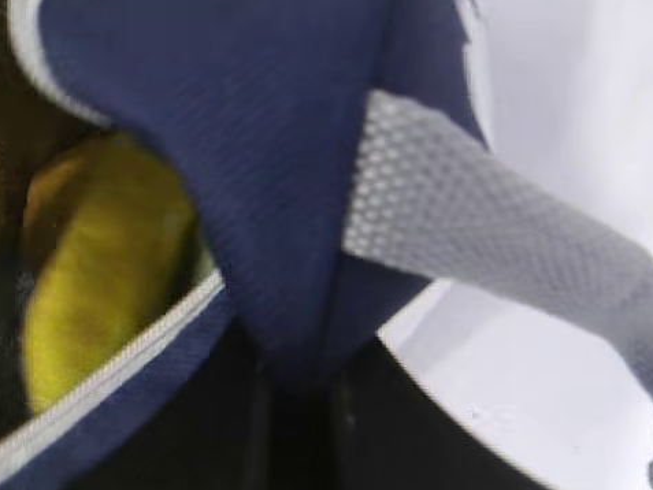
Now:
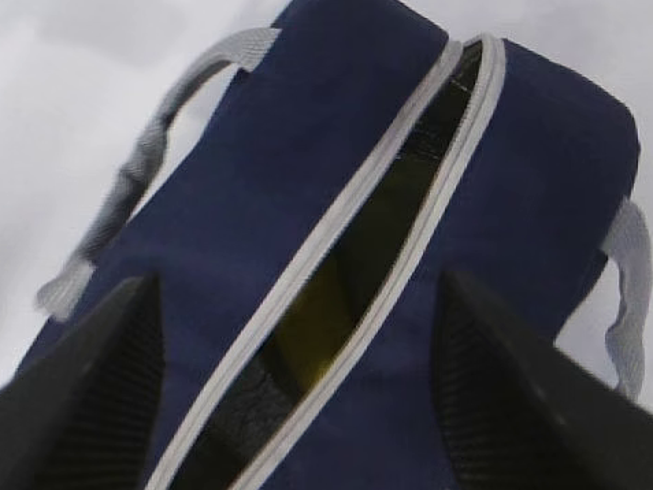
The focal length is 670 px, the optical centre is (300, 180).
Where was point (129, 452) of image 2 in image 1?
on the gripper
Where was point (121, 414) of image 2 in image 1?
on the gripper
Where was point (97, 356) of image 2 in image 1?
on the gripper
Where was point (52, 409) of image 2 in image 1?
on the gripper
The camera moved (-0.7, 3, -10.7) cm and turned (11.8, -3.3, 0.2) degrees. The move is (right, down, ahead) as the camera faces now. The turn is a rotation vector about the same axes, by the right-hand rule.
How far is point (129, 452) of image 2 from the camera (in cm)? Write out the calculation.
In image 1: it moves with the camera, so can't triangulate
Estimated depth ≈ 10.1 cm
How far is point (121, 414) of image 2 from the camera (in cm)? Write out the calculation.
In image 1: it moves with the camera, so can't triangulate
Estimated depth ≈ 9.6 cm
